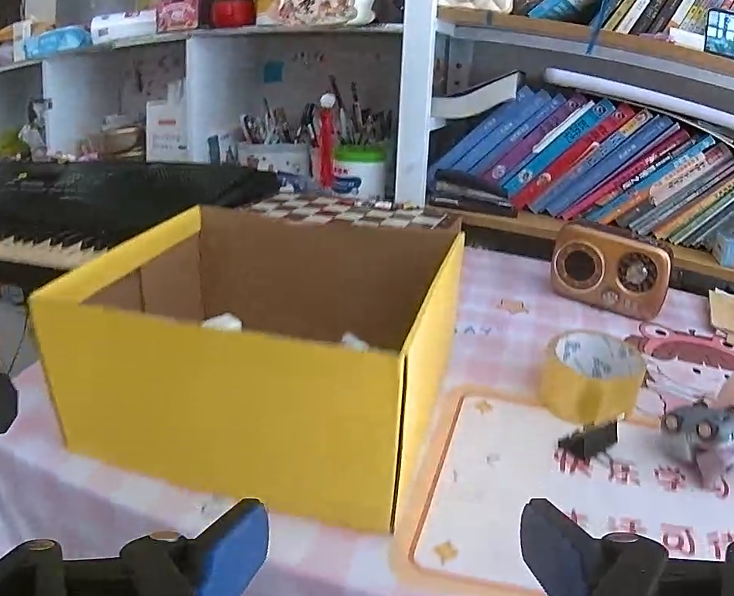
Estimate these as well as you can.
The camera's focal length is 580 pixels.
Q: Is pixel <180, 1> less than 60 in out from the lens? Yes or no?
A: yes
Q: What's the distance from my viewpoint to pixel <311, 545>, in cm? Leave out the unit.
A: 30.0
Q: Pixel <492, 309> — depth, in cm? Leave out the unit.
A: 60.4
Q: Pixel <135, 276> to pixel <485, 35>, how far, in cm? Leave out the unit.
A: 62.5
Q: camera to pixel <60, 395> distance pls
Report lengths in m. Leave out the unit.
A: 0.339
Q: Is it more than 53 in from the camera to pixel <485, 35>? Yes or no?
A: no
